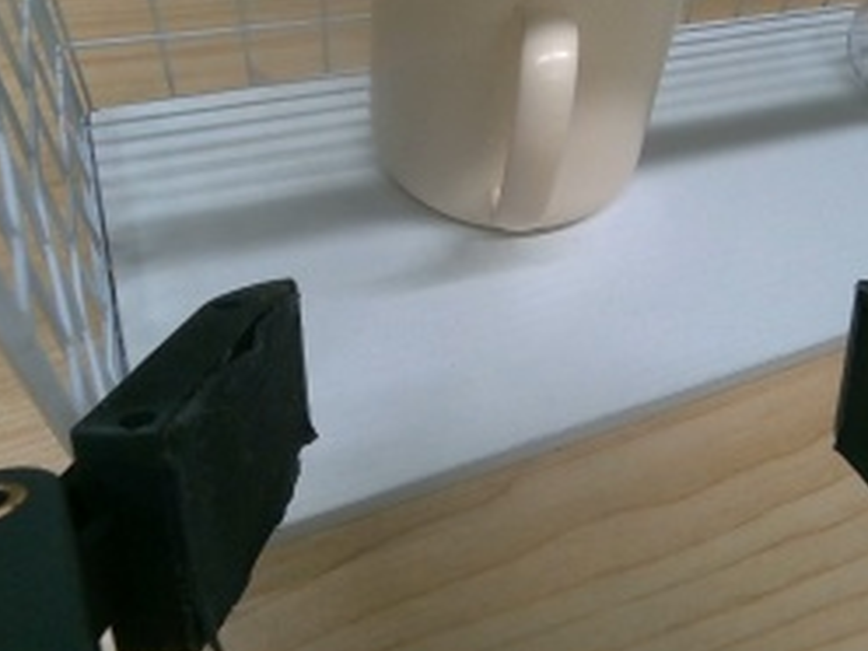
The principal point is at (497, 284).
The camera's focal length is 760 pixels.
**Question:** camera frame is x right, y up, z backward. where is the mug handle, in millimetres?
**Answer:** (11, 50, -152)

